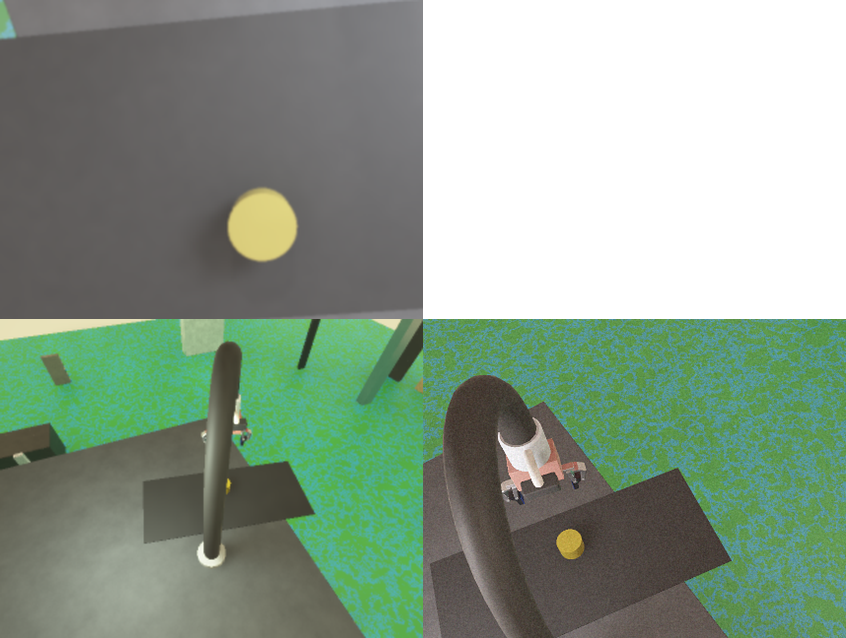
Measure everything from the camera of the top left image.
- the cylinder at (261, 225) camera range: 31.7 centimeters
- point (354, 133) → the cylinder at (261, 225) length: 11.5 centimeters
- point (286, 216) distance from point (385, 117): 12.3 centimeters
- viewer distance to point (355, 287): 34.9 centimeters
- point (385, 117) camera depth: 34.4 centimeters
